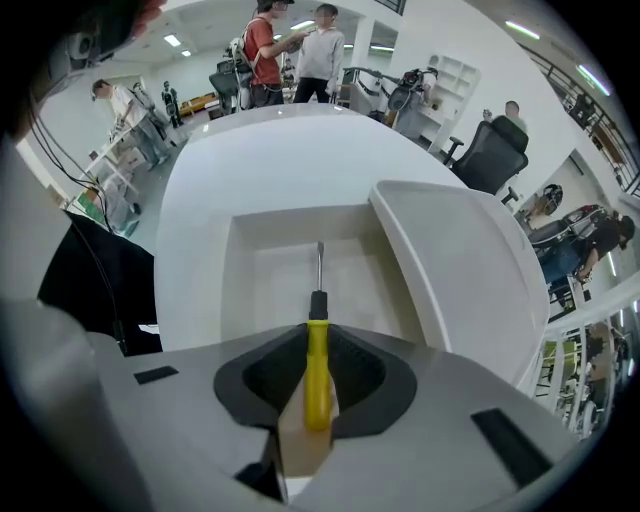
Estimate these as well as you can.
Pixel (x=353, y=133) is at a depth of 36 cm.
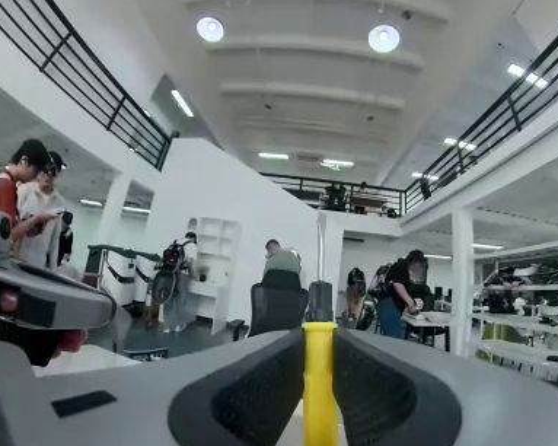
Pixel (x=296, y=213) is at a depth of 404 cm.
